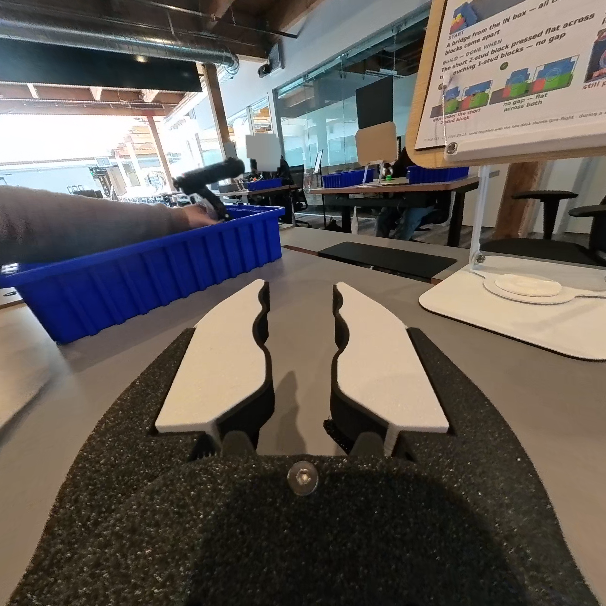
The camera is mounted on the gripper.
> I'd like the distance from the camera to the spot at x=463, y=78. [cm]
roughly 28.5 centimeters
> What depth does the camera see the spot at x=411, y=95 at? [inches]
roughly 138.6 inches
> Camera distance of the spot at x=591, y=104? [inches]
roughly 8.5 inches
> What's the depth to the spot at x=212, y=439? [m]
roughly 0.062 meters
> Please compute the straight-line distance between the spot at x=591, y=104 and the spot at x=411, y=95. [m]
roughly 4.448 meters
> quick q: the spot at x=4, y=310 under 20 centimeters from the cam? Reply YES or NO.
NO
